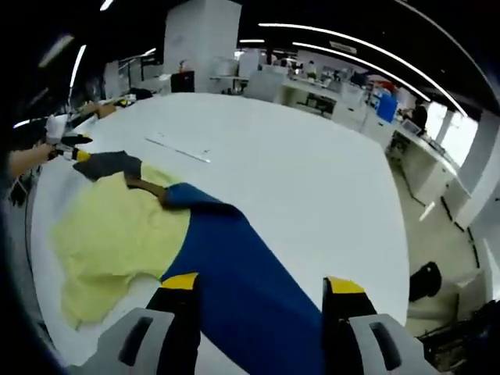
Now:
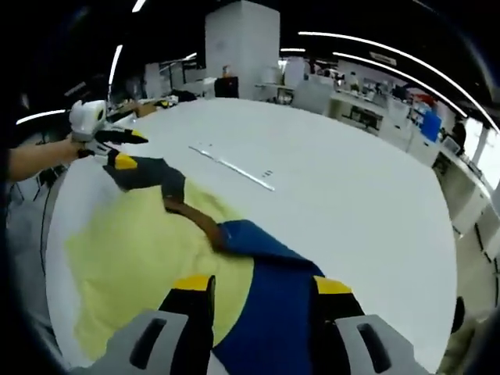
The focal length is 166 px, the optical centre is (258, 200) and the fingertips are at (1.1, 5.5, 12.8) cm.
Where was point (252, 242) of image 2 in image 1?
[188, 196]
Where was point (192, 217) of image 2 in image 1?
[147, 188]
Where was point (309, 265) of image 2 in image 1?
[232, 209]
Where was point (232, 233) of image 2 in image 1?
[173, 191]
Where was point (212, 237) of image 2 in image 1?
[161, 199]
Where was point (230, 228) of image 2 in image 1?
[173, 189]
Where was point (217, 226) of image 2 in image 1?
[164, 190]
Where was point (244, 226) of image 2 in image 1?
[183, 186]
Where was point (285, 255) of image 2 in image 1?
[210, 201]
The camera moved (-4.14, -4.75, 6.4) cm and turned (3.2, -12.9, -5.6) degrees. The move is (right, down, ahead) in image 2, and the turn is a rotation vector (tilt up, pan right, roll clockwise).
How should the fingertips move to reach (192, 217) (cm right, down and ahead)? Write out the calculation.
Same point in image 1: (147, 188)
Lens distortion: too large to triangulate
Depth ≈ 22.4 cm
Right of the camera ≈ -9.5 cm
Down from the camera ≈ 2.4 cm
Offset = (right, down, depth) - fingertips = (-9.5, 2.4, 22.4) - (1.1, 5.5, 12.8) = (-10.6, -3.1, 9.6) cm
Between the fingers? no
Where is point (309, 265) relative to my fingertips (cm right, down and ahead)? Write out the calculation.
Same point in image 1: (232, 209)
Lens distortion: too large to triangulate
Depth ≈ 17.4 cm
Right of the camera ≈ 5.9 cm
Down from the camera ≈ 7.4 cm
Offset = (right, down, depth) - fingertips = (5.9, 7.4, 17.4) - (1.1, 5.5, 12.8) = (4.8, 1.9, 4.6) cm
Between the fingers? no
